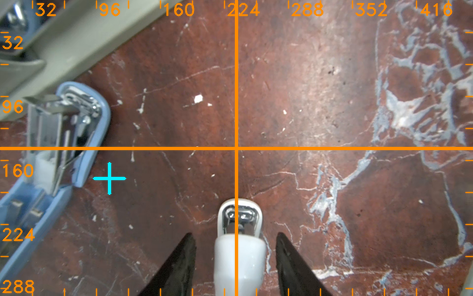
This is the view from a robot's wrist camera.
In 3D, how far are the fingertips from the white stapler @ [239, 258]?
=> 1.8 cm.
